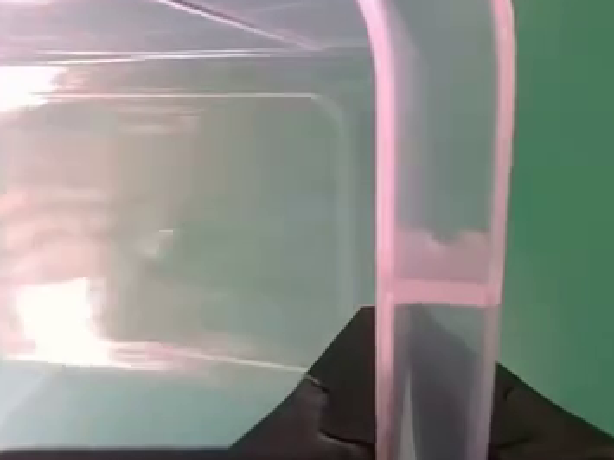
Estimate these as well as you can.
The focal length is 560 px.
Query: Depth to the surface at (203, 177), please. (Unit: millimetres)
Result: 209 mm
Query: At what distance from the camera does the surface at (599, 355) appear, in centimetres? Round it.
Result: 23 cm
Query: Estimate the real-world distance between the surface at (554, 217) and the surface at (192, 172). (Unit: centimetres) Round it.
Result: 14 cm
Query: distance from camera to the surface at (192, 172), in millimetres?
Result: 209 mm
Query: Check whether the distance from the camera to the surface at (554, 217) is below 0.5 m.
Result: Yes
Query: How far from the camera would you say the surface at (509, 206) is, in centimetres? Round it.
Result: 22 cm
